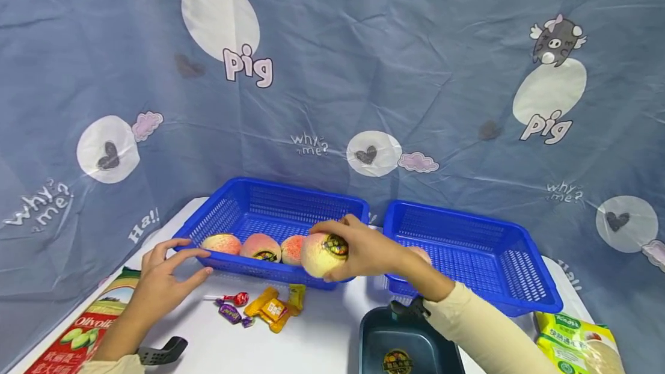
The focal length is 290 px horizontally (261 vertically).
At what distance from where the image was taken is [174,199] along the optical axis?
75.5 centimetres

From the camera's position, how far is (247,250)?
57.1cm

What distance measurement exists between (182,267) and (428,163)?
1.865ft

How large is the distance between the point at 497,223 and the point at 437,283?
1.368 ft

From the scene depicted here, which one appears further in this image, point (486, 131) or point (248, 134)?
point (248, 134)

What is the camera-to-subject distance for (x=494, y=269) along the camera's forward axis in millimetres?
672

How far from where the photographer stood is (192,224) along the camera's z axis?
0.58m

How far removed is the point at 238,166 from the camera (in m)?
0.73

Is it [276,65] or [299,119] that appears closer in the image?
[276,65]

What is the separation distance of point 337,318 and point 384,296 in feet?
0.39

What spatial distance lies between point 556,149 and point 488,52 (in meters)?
0.29

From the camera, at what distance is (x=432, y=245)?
28.58 inches

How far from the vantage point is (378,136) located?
0.62 meters

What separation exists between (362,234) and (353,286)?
25.3cm

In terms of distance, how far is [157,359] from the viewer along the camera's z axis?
1.357 ft

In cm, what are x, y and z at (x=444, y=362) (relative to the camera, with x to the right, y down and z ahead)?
(19.4, 34.0, 47.7)

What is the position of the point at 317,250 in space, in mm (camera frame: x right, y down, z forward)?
(-21, 104, 427)

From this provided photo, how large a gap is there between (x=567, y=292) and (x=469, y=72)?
623 millimetres

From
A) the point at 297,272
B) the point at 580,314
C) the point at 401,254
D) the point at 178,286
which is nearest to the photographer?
the point at 401,254

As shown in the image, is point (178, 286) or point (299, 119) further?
point (299, 119)

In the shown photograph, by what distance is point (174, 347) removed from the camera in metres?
0.43

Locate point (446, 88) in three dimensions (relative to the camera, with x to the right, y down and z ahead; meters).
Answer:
(0.217, -0.208, 0.535)

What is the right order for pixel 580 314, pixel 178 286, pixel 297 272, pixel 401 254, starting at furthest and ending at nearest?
pixel 580 314
pixel 297 272
pixel 178 286
pixel 401 254
